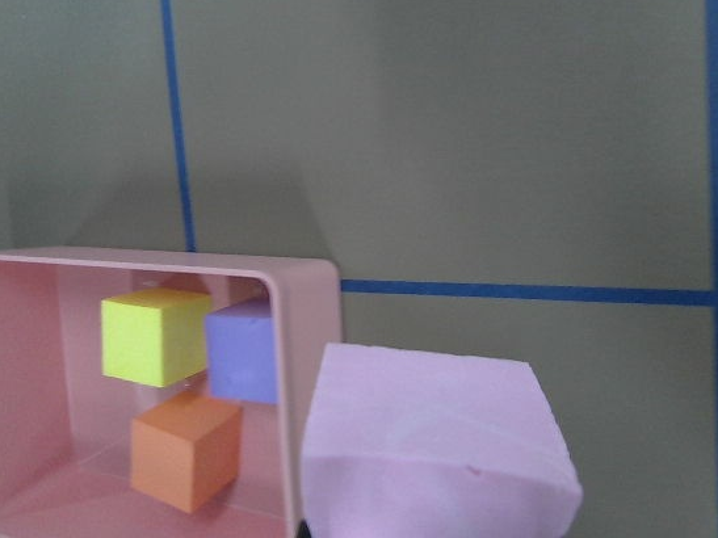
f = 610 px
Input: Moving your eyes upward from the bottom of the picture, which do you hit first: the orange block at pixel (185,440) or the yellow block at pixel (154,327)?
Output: the orange block
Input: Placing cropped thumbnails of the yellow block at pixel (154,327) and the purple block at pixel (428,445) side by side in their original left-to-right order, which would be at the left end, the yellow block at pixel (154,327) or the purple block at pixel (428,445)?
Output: the yellow block
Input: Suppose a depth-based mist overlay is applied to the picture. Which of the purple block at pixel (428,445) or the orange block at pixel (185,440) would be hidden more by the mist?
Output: the orange block
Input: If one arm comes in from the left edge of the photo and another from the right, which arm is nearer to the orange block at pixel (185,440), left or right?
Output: left
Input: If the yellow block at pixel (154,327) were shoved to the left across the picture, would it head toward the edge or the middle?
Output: the edge
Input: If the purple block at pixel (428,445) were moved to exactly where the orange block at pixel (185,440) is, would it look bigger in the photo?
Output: no
